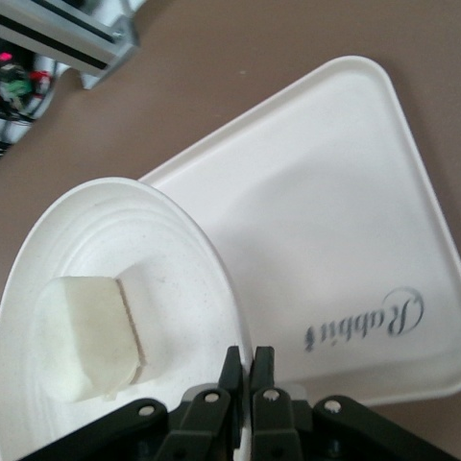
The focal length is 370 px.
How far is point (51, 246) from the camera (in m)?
0.212
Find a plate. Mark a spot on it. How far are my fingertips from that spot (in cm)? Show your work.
Where the fingertips would meet: at (250, 367), depth ≈ 16.4 cm
Plate: at (309, 194), depth ≈ 27.6 cm
Ahead = object depth − fingertip depth = 27.6 − 16.4 = 11.2 cm
Right of the fingertips ≈ 3.6 cm
Down from the fingertips ≈ -8.8 cm
Straight-line distance = √(ahead² + right² + down²) = √(11.2² + 3.6² + (-8.8)²) = 14.7 cm
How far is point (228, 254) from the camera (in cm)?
31.3
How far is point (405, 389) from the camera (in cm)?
23.5
